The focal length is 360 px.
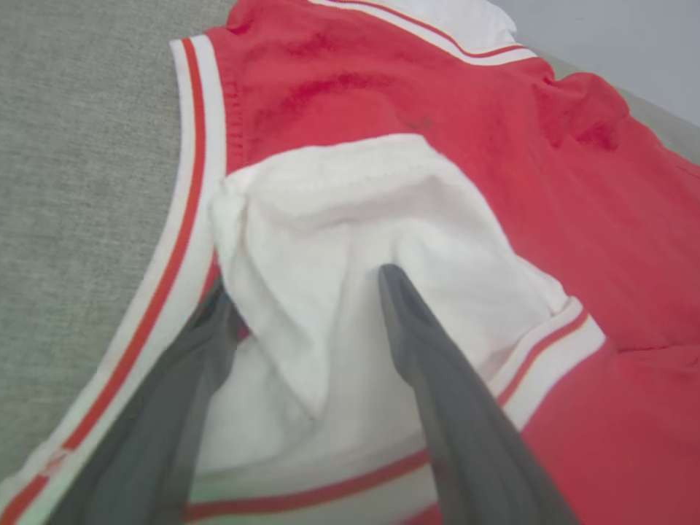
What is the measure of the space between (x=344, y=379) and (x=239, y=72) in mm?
120

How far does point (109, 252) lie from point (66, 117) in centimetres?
5.3

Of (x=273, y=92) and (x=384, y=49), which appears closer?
(x=273, y=92)

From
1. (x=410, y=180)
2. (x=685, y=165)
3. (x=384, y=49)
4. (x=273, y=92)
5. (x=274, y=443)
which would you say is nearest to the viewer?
(x=274, y=443)

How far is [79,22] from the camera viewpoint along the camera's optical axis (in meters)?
0.13

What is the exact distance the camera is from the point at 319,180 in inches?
4.27

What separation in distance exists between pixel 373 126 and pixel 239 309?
0.10 m

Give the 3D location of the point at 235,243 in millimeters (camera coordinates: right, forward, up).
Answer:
(-31, 94, 5)

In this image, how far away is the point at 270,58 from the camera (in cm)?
14.2

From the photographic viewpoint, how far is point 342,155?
0.11 meters

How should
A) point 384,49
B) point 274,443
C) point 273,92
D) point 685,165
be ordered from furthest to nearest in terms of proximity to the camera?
point 685,165 > point 384,49 > point 273,92 > point 274,443

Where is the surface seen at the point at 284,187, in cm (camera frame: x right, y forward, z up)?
(-1.9, 10.4, 2.2)

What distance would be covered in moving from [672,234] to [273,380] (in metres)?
0.24

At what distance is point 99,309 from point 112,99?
0.256 ft

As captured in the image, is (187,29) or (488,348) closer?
(488,348)

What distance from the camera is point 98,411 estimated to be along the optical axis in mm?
84

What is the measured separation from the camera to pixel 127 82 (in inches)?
4.92

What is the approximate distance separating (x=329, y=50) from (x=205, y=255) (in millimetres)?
111

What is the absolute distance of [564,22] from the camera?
0.44 metres

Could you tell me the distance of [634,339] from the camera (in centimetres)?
15.6

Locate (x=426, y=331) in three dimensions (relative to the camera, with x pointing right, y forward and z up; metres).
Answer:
(0.017, 0.080, -0.015)

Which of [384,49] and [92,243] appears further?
[384,49]

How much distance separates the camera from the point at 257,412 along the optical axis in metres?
0.09
